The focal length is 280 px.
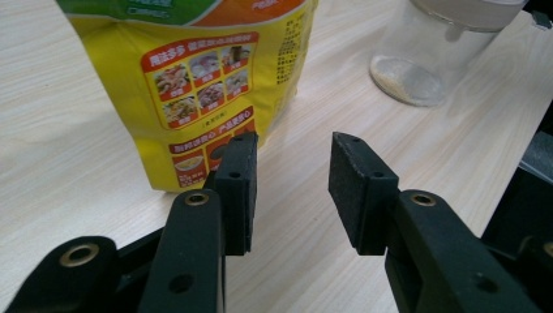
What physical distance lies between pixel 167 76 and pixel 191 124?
2.7cm

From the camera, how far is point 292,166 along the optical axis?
20.1 cm

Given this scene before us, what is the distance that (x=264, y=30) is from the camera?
124 millimetres

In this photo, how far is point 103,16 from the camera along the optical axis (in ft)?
0.288

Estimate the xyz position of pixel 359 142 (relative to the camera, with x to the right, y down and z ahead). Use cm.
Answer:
(3.1, -0.5, 10.4)

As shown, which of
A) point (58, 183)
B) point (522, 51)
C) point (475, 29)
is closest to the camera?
point (58, 183)

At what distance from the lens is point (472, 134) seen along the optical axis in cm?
24.7

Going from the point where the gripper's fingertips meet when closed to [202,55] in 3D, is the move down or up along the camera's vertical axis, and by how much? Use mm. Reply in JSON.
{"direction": "up", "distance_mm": 45}

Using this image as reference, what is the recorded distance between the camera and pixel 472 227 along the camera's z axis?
0.191 m

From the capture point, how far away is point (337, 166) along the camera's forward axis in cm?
10.8

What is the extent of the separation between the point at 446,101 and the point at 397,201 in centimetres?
24.2

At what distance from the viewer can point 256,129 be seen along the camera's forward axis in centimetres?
17.2

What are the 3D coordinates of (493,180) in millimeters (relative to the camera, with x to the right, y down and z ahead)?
(169, 19, 218)

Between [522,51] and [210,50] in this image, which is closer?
[210,50]

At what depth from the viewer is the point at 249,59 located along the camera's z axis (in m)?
0.138

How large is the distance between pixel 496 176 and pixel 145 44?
0.257 m

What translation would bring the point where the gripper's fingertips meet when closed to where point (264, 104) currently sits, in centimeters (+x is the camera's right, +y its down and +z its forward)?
(-1.7, -3.2, 5.2)

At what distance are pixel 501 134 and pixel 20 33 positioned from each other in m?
0.434

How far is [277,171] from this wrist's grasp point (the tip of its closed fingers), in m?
0.086

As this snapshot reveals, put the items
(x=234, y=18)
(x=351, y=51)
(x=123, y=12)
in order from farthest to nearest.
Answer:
(x=351, y=51), (x=234, y=18), (x=123, y=12)

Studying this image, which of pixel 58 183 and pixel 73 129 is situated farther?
pixel 73 129

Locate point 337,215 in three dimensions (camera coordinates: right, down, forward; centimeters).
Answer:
(3.9, 3.8, 18.3)

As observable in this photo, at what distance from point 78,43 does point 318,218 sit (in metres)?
0.254

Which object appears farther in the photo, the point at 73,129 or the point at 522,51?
the point at 522,51

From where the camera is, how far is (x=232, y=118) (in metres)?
0.152

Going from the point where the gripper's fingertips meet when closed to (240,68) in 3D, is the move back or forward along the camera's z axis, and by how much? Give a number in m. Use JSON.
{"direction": "forward", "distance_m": 0.026}

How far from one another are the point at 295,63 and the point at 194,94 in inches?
2.41
